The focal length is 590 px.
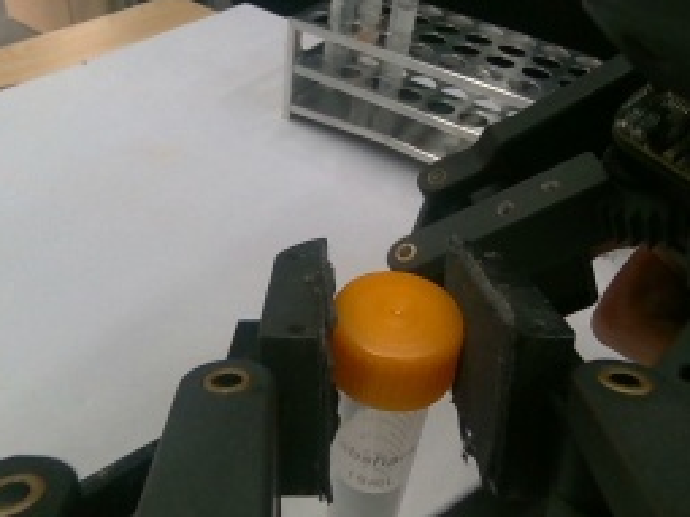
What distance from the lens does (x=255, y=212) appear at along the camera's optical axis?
1.149 feet

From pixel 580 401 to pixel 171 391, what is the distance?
0.213 m

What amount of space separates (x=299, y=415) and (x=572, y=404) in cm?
3.5

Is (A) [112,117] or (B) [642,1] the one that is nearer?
(B) [642,1]

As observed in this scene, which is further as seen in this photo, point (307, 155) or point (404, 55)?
point (307, 155)

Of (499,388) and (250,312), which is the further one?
(250,312)

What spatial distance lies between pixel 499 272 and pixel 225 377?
1.85 inches

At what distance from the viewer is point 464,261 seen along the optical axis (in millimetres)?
102

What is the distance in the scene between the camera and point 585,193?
0.134 metres

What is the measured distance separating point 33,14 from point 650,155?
2.410 meters

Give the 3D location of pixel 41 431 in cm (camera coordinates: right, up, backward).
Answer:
(-12.2, -7.0, -22.9)

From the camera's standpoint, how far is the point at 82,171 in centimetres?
35.7

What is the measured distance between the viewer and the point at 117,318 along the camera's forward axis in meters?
0.277

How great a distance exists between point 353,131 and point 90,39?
29.1cm

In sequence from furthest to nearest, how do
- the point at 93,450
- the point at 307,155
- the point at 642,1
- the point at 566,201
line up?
the point at 307,155
the point at 93,450
the point at 566,201
the point at 642,1

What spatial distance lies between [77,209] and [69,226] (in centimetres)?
1.5

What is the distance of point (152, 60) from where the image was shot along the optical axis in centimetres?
47.6

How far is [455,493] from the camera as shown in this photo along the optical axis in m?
0.232

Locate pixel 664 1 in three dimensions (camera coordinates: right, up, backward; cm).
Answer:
(5.0, 4.0, -9.5)

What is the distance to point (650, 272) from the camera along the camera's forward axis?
0.159 m

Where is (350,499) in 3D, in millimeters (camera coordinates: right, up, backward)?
(1, -49, -118)

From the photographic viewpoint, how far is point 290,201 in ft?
1.187

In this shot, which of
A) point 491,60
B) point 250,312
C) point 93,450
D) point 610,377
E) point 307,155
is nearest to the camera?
point 610,377
